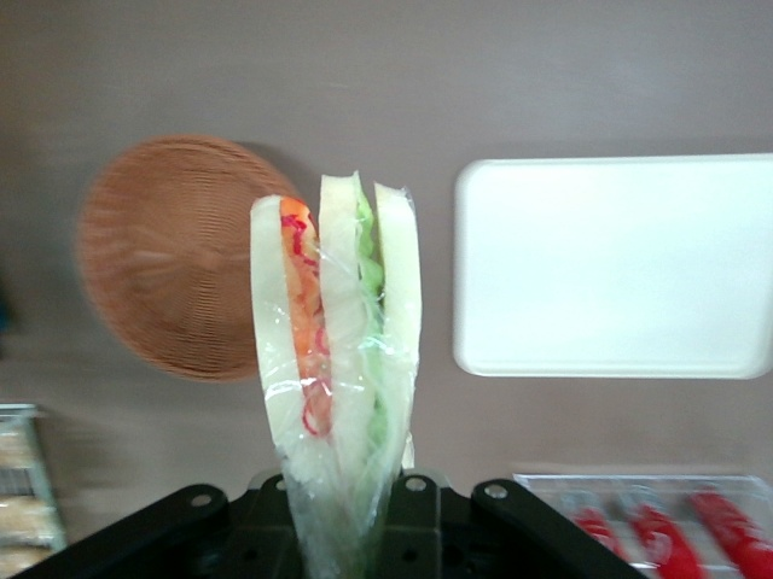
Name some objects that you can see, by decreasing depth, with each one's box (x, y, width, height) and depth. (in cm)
1. red bottle: [562, 491, 66, 70]; 60.7 cm
2. brown wicker basket: [77, 135, 220, 246]; 57.7 cm
3. red bottle: [621, 486, 88, 93]; 54.8 cm
4. white rectangular tray: [454, 154, 319, 225]; 54.7 cm
5. red bottle: [690, 487, 83, 92]; 54.7 cm

